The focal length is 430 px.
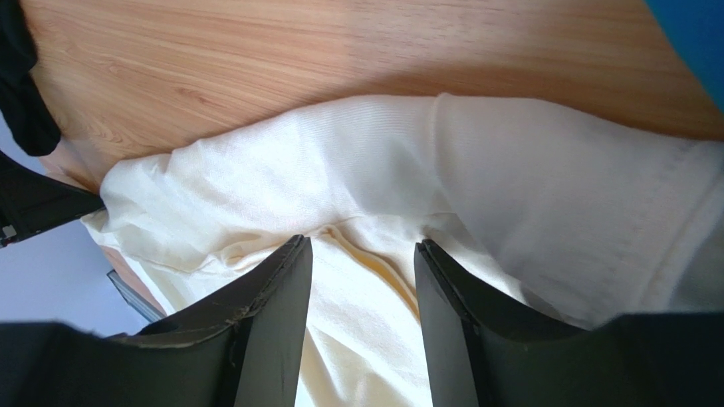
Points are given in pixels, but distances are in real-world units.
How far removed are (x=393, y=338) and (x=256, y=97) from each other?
0.123m

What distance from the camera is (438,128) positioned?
12.1cm

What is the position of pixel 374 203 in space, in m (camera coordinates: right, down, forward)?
(0.005, 0.000, 0.159)

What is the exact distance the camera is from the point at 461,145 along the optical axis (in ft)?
0.388

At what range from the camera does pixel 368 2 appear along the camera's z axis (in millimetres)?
119

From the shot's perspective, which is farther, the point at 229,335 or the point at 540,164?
the point at 540,164

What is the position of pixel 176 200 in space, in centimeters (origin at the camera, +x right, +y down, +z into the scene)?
(-12.1, -0.2, 28.0)

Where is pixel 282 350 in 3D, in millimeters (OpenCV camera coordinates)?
(-19, 35, 103)

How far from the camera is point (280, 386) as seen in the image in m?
0.101

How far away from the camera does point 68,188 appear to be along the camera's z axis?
0.420 m

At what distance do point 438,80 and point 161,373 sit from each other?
0.326ft

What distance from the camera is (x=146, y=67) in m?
0.225

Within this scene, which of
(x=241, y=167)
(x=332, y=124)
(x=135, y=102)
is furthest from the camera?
(x=135, y=102)

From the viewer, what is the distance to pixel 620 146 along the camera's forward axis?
9.5 centimetres

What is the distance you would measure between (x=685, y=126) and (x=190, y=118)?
0.214 metres

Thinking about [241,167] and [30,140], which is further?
[30,140]

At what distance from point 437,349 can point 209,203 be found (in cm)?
18.0

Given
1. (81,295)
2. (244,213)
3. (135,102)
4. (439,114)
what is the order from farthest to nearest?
1. (81,295)
2. (135,102)
3. (244,213)
4. (439,114)

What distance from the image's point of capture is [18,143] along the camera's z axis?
412 mm

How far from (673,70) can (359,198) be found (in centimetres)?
10.4

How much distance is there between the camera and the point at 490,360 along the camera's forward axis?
60 mm

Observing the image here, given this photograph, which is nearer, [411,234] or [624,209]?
[624,209]

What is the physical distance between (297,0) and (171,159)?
0.522 feet
